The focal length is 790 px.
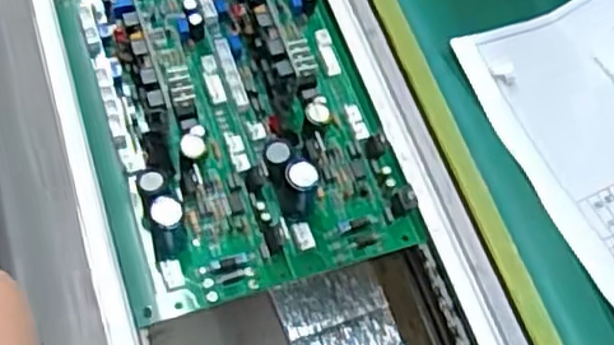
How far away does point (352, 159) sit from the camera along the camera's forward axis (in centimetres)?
37.8

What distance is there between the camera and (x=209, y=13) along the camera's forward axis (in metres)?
0.402

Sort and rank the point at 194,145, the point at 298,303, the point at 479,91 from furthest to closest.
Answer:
the point at 298,303 > the point at 479,91 > the point at 194,145

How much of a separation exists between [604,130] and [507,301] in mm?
107

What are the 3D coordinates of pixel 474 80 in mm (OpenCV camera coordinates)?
(83, -46, 392)

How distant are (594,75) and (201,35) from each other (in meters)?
0.200

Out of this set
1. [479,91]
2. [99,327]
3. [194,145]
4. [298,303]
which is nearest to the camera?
[99,327]

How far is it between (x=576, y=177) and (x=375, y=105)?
0.101 m

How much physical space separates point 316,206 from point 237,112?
0.061 m

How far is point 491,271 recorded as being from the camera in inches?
13.59

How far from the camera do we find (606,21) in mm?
412

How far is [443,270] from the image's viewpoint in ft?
1.172

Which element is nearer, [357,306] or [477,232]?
[477,232]

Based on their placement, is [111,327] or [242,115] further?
[242,115]

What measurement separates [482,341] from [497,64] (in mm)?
138

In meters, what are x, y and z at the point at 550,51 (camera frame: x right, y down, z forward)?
(0.125, -0.062, 0.406)

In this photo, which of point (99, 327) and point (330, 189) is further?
point (330, 189)

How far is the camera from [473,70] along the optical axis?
0.392 metres

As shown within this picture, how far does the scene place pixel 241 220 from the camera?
0.356 metres

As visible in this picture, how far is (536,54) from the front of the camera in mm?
406

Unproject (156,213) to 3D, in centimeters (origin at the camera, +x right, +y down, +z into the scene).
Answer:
(-6.2, 1.7, 32.0)

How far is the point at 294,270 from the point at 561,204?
128 mm

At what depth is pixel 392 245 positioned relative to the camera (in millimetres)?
361
